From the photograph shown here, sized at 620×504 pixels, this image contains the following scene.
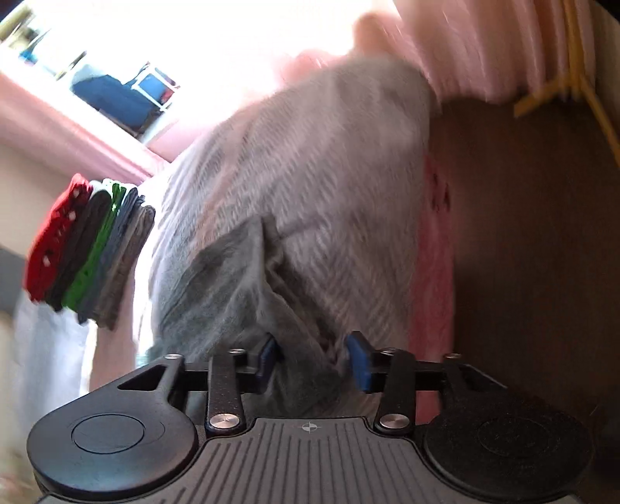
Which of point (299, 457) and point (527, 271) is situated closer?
point (299, 457)

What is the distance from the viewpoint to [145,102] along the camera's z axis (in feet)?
4.425

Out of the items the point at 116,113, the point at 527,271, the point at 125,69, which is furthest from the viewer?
the point at 116,113

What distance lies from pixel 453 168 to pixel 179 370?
97.3 cm

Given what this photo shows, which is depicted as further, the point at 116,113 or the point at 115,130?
the point at 116,113

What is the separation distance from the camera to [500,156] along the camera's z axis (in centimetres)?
73.5

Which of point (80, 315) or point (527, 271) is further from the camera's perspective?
point (527, 271)

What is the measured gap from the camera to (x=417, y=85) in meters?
0.279

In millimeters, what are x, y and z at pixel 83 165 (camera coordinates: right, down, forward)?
(-1347, -616, 1255)

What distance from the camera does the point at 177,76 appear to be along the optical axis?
0.833 meters

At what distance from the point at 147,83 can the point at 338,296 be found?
1.865 m

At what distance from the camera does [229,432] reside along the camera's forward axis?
0.055 metres

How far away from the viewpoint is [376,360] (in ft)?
0.311

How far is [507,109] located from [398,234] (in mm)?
1018

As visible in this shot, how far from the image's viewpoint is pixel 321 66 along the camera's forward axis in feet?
2.678

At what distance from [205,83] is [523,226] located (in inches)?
45.96

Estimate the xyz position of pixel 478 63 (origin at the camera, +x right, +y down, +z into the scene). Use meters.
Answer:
(0.556, -0.672, 0.649)

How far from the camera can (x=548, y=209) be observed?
606 mm

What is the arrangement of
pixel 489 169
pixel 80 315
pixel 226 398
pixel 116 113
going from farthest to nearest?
pixel 116 113
pixel 489 169
pixel 80 315
pixel 226 398

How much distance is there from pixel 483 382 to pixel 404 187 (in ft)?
0.578

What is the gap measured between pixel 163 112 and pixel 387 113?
173.2 cm

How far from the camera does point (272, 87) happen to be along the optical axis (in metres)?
0.872

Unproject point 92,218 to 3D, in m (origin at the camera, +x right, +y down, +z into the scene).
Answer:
(-0.429, -0.099, 0.449)
